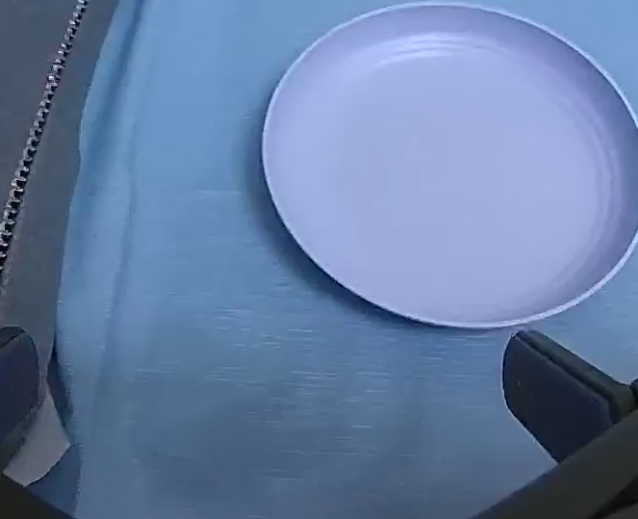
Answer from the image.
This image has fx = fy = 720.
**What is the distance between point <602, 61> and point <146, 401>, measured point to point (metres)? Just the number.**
0.324

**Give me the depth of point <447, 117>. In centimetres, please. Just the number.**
37.8

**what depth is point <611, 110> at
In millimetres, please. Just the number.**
363

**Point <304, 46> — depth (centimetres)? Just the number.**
41.0

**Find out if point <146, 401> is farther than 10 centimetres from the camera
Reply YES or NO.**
YES

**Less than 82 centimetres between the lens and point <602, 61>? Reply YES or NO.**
YES

